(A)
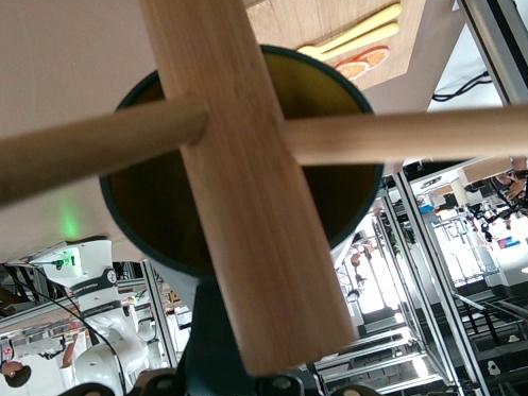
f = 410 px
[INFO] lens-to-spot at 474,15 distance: 20 in
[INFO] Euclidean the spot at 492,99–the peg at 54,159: 49 in
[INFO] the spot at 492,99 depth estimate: 43 in
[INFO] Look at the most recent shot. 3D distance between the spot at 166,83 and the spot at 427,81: 32 in
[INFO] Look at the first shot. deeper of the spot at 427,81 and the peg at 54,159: The spot at 427,81
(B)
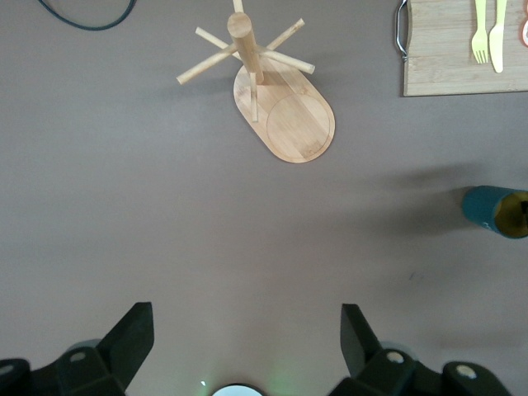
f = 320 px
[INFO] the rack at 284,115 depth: 24 in
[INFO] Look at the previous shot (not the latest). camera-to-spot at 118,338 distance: 44 in
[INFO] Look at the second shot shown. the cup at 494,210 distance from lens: 21 in
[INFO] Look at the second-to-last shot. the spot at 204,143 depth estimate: 4 in
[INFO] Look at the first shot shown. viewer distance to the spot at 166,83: 4 in
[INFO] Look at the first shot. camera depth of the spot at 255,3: 16 in
